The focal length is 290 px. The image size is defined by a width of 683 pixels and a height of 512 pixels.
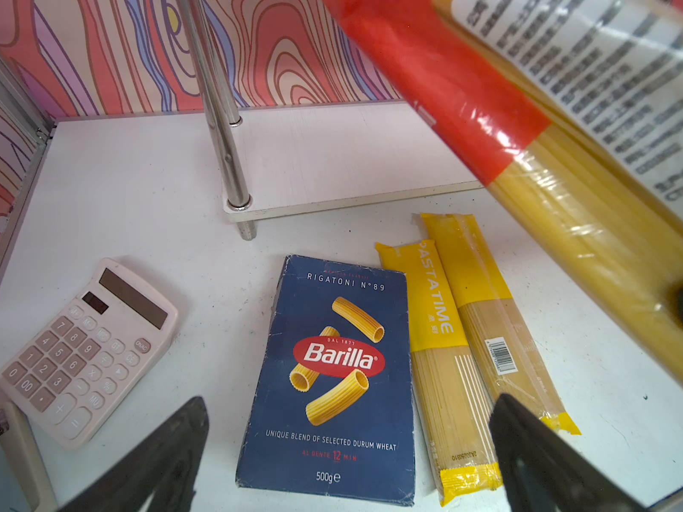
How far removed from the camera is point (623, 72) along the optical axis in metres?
0.077

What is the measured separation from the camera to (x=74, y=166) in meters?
0.455

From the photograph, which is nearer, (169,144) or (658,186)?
(658,186)

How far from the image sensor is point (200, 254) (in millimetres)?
396

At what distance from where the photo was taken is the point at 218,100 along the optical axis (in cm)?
25.6

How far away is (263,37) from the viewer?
522mm

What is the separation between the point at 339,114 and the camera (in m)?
0.483

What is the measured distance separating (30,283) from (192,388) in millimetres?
241

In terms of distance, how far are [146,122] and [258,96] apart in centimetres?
21.3

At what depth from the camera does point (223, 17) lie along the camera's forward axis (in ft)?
1.595

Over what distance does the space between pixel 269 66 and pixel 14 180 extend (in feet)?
1.511

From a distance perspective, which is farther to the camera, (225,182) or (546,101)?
(225,182)

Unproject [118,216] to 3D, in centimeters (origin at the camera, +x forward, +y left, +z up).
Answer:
(41.5, 31.8, 5.2)

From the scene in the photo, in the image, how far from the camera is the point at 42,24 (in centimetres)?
43.7

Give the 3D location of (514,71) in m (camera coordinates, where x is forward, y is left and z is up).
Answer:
(0.092, -0.057, 0.057)

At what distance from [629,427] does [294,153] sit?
532 millimetres

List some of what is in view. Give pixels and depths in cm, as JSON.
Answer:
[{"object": "pale pink calculator", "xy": [85, 350], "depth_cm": 30.0}]

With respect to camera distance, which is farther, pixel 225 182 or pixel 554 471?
pixel 225 182
